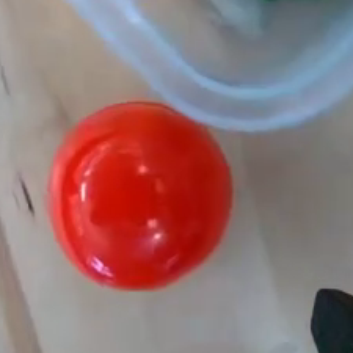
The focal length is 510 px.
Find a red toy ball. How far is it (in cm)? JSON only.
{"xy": [140, 196], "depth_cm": 13.4}
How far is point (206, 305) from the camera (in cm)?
17.9
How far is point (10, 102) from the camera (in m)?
0.175
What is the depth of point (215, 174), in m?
0.138
